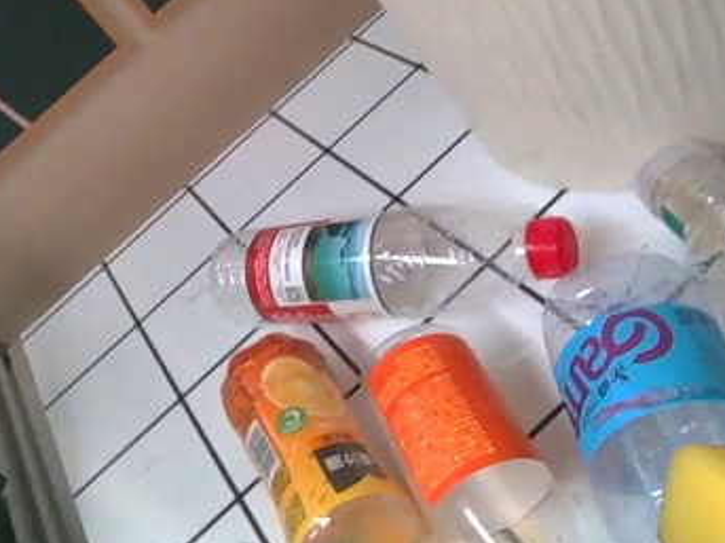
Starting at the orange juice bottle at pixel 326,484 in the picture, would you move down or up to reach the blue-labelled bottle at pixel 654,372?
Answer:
up
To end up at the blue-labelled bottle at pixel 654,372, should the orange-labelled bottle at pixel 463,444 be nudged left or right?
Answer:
right
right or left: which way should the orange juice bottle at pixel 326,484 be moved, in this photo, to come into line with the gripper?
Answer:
left
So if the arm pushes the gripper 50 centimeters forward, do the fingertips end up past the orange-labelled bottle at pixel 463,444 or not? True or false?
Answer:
true
